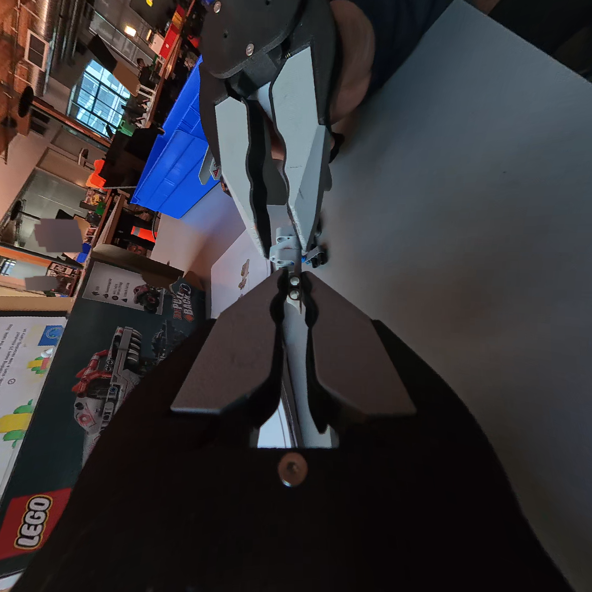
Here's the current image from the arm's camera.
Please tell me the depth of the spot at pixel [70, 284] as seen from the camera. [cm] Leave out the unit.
417.5
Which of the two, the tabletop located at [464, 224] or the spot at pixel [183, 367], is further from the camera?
tabletop located at [464, 224]
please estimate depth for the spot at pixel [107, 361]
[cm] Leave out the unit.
23.7
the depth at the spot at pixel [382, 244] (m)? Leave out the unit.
0.182
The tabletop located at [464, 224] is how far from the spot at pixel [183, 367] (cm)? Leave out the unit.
16.4
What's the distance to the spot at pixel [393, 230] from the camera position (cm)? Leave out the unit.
17.9
